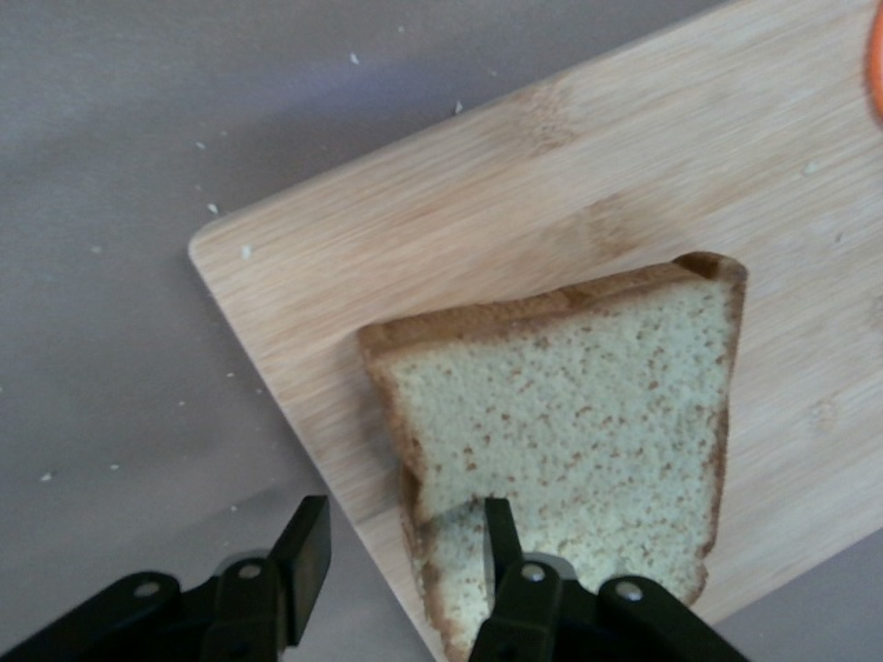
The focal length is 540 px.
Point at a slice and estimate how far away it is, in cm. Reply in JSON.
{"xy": [571, 403], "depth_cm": 15.8}
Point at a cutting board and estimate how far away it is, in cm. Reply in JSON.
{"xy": [725, 134], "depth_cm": 16.1}
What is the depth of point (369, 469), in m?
0.17
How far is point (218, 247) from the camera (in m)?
0.14
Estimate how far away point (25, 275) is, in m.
0.14
